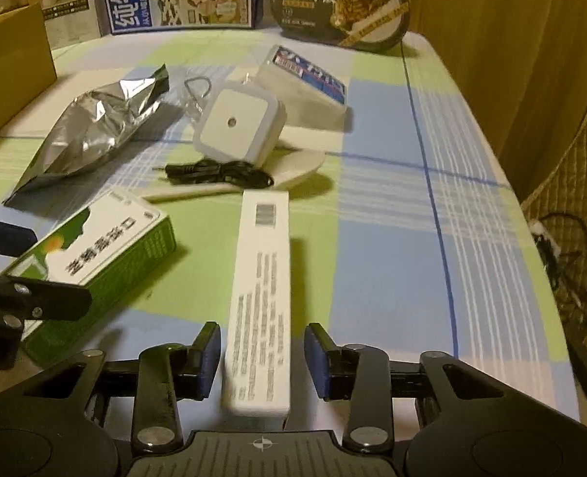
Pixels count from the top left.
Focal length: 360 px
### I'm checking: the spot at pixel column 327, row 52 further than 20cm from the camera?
yes

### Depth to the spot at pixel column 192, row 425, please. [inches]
5.6in

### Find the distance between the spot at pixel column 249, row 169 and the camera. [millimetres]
252mm

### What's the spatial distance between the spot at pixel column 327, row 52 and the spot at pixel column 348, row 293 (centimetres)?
39.9cm

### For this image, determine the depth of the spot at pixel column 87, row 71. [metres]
0.427m

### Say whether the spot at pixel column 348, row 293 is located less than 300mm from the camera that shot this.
yes

